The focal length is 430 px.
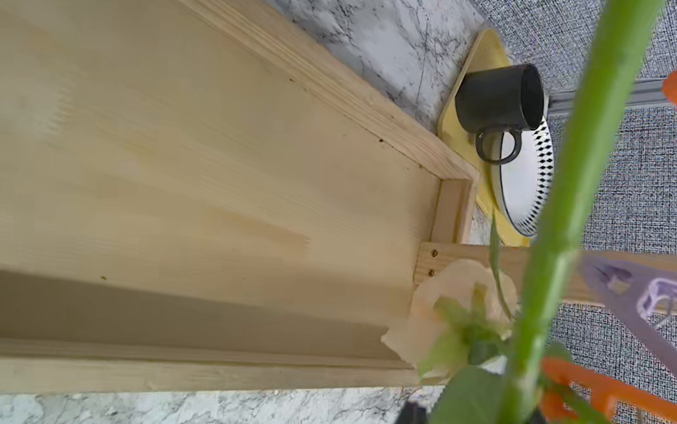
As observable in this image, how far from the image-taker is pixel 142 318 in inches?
13.02

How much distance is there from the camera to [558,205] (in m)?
0.070

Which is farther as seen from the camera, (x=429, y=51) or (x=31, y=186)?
(x=429, y=51)

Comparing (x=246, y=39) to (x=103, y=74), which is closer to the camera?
(x=103, y=74)

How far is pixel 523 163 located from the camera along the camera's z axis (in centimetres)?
65.2

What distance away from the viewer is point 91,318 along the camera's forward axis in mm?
313

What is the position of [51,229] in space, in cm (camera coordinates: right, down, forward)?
(-15.1, 0.7, 29.7)

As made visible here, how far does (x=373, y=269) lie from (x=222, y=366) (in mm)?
188

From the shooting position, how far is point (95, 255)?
12.26 inches

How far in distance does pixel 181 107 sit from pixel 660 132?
2.484 feet

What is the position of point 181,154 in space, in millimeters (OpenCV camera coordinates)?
(-100, -38, 337)

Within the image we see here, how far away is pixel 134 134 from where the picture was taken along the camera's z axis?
1.042 ft

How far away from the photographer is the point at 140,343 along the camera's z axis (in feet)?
1.088

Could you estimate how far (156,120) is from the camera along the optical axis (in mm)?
325

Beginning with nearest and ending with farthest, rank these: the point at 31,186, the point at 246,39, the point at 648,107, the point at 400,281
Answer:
the point at 31,186
the point at 246,39
the point at 400,281
the point at 648,107

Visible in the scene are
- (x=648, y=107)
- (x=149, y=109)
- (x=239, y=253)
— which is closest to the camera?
(x=149, y=109)

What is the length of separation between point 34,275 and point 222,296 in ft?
0.354

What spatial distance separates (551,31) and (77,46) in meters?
0.607

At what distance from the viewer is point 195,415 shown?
360mm

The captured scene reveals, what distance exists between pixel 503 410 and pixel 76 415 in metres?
0.295

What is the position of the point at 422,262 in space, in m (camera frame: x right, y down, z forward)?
(0.099, 0.055, 0.500)

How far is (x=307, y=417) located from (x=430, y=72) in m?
0.369

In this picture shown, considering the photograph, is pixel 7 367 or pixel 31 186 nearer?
pixel 7 367
